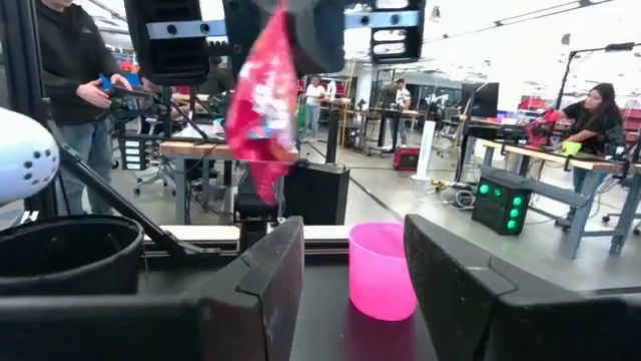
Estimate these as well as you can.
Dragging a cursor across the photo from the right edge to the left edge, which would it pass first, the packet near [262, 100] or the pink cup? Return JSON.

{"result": "the pink cup"}

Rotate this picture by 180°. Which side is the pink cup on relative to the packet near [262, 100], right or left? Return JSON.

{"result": "left"}

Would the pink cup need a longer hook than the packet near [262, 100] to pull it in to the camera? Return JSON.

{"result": "yes"}

